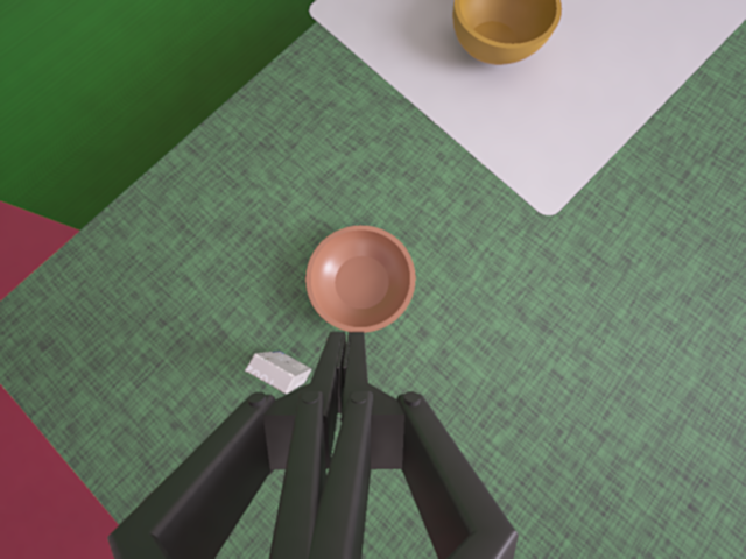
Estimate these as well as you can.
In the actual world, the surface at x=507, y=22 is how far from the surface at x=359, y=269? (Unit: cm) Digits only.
30.5
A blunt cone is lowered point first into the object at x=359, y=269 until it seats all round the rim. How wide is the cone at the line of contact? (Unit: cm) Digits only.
8.0
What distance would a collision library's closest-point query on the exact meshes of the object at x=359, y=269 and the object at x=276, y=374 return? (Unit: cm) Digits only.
4.0
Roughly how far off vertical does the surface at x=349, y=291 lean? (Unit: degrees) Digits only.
90
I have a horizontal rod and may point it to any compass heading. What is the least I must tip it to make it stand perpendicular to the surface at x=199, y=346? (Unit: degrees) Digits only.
90
